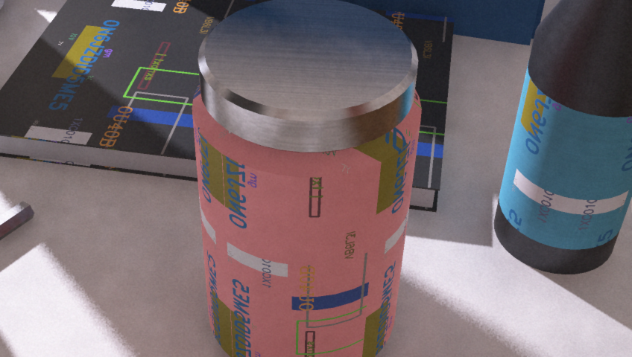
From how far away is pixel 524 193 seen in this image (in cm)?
35.7

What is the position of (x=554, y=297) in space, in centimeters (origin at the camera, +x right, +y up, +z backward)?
(9.7, -4.9, -36.2)

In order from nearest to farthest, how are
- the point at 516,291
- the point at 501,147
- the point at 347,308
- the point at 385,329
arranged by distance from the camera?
the point at 347,308 < the point at 385,329 < the point at 516,291 < the point at 501,147

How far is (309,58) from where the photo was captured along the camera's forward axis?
26.6 centimetres

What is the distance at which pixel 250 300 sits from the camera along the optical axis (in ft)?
0.975

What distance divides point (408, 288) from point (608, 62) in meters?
0.120

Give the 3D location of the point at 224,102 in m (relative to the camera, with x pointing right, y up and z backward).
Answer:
(-0.026, 0.022, -0.254)

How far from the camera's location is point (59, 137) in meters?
0.409

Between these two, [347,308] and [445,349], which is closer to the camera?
[347,308]

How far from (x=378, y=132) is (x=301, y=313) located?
0.238ft

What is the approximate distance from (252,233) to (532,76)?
0.128 metres

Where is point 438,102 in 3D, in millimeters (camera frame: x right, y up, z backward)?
(60, 38, -438)

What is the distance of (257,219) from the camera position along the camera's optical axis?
271 millimetres

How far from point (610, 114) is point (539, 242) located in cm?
6.9

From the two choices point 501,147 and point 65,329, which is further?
point 501,147

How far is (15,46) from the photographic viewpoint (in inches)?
19.33

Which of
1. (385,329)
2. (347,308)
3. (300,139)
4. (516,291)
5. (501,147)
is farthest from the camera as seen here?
(501,147)

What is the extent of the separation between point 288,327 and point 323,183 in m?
0.066

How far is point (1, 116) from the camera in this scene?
42.0cm

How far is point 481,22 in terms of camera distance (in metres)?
0.504

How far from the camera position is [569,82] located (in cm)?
31.6

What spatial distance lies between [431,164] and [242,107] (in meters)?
0.169
